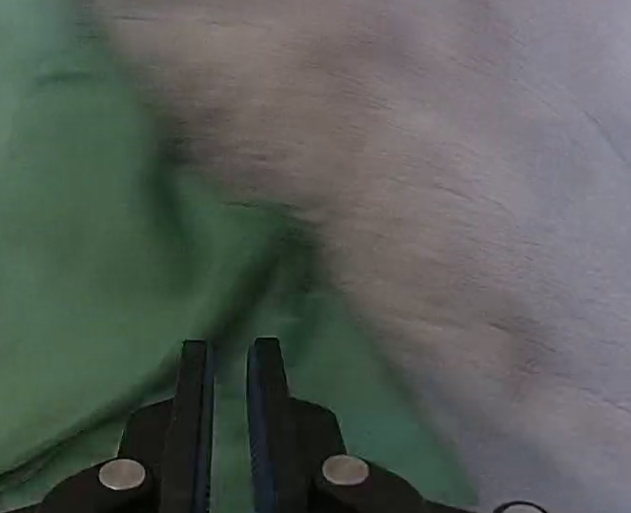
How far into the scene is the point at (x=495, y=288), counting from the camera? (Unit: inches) 5.1 inches
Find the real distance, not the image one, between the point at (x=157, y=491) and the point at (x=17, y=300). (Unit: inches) 5.4 inches
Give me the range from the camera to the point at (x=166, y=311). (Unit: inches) 6.2 inches
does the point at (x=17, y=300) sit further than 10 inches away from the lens Nope
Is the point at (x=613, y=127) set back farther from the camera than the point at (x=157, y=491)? Yep
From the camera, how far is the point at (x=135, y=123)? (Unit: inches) 6.5 inches
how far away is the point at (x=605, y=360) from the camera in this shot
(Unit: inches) 4.6 inches
